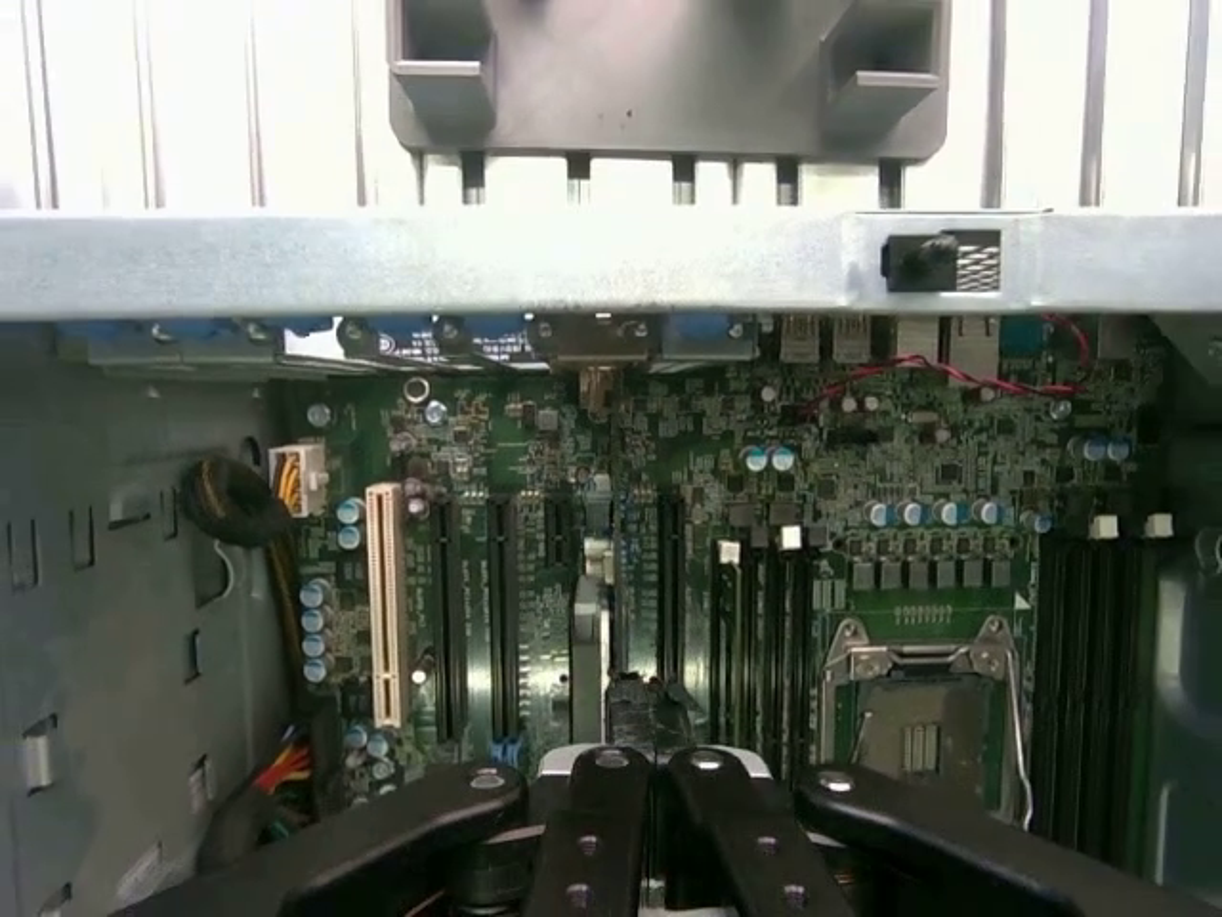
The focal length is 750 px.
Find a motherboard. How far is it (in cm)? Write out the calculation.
Pixel: (787, 539)
Endpoints: (299, 549), (1040, 572)
Span in pixels = sqrt((1040 - 299)^2 + (572 - 549)^2) = 741 px
Actual span: about 27.4 cm
Distance from the camera = focal length * actual span / span in pixels = 750 * 27.4 / 741 = 27.7 cm
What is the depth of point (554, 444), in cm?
27.1
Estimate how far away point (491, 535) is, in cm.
27.3
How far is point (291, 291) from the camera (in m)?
0.118
